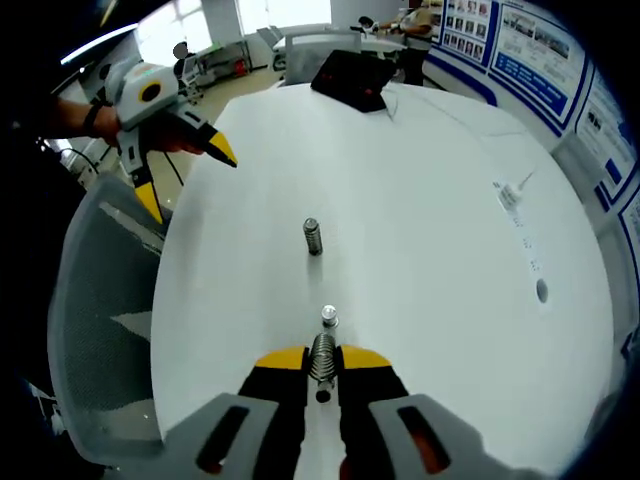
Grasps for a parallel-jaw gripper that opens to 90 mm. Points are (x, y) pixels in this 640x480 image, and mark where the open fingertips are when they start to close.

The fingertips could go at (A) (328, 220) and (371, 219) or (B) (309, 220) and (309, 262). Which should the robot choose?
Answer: B

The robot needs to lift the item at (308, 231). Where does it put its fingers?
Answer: [[297, 243], [330, 237]]

